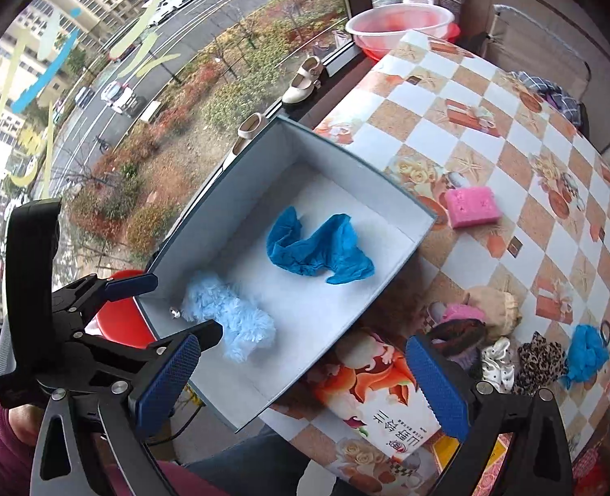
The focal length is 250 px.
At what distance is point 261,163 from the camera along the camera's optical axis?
294mm

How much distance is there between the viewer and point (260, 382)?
0.293 m

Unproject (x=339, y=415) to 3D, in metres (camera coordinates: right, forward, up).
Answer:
(0.035, 0.209, -0.167)

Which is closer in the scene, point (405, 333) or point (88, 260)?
point (405, 333)

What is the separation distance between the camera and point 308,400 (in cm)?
27.5

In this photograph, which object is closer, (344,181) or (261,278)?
(344,181)

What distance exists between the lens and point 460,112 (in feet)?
0.988

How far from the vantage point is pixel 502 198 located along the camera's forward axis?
0.868ft

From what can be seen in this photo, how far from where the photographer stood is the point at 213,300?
0.294 meters

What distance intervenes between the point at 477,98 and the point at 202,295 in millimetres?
530

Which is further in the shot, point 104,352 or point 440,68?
point 440,68

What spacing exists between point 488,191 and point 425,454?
35.5 centimetres

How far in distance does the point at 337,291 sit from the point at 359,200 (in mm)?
117

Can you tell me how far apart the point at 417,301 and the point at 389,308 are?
36 mm

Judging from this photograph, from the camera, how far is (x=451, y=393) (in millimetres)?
63

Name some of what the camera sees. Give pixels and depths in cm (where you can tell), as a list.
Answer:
- tissue pack (380,427): 19.3 cm
- crumpled blue cloth (319,248): 29.7 cm
- white-lined box (416,236)
- pink sponge (471,207): 25.5 cm
- checkered tablecloth (481,105): 29.2 cm

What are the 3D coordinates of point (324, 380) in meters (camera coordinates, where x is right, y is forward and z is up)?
(0.020, 0.219, -0.127)

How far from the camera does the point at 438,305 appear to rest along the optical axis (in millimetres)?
265
